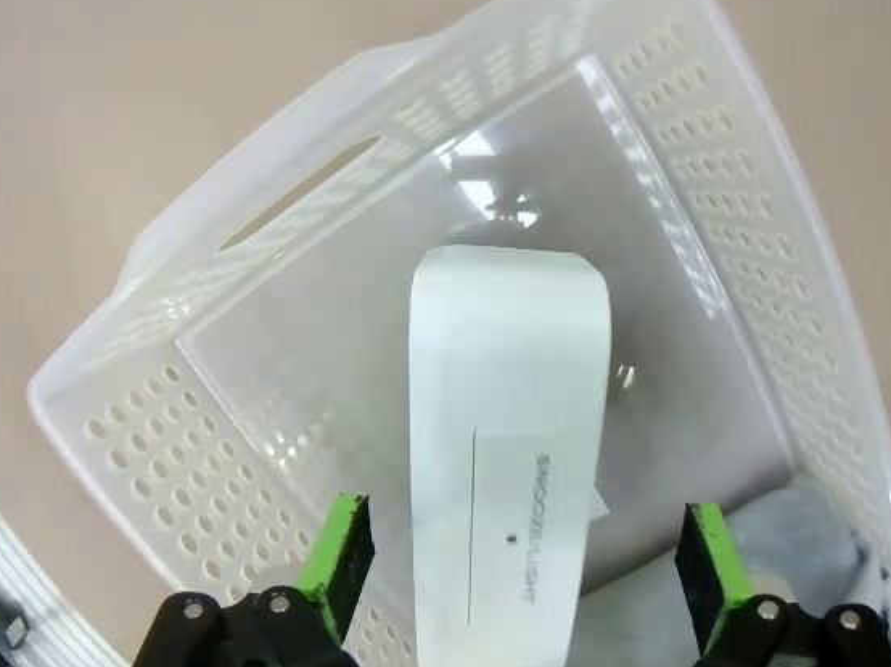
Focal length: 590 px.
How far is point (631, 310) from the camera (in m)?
0.194
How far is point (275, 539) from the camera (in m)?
0.207
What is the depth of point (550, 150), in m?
0.184
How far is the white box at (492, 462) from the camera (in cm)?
14.5
